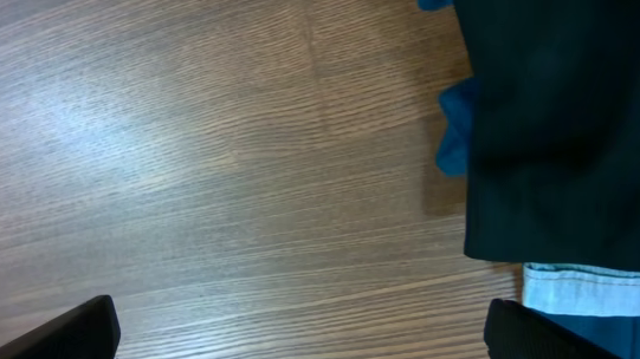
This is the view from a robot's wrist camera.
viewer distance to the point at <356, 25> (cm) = 26
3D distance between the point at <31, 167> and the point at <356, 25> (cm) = 28
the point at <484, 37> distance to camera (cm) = 19
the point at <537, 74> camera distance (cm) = 19
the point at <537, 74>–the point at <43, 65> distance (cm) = 34
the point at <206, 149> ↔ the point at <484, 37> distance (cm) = 20
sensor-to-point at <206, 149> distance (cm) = 29
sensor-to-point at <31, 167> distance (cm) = 31
